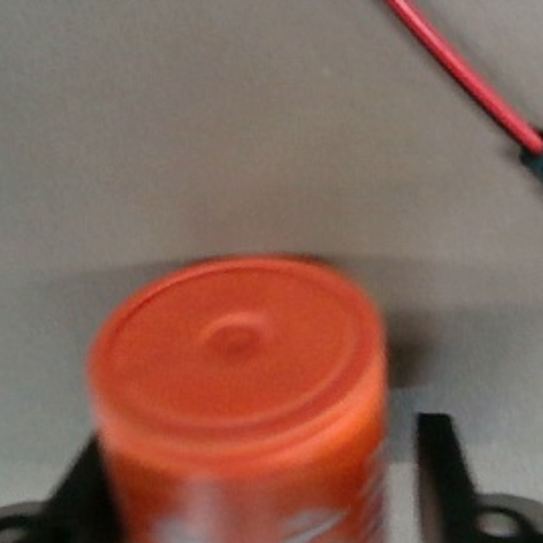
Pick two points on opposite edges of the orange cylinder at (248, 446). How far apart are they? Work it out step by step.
Real size: about 4.3 cm
Endpoints: (103, 448), (382, 446)
Apparent size = sqrt((382 - 103)^2 + (448 - 446)^2) = 279 px
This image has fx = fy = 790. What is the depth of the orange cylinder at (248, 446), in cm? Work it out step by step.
Depth = focal length * real size / apparent size = 790 * 4.3 / 279 = 12.2 cm
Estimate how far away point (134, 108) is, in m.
0.129
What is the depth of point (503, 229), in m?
0.142
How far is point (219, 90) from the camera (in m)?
0.128
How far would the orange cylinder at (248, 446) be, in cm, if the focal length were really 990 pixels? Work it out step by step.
Depth = focal length * real size / apparent size = 990 * 4.3 / 279 = 15.3 cm
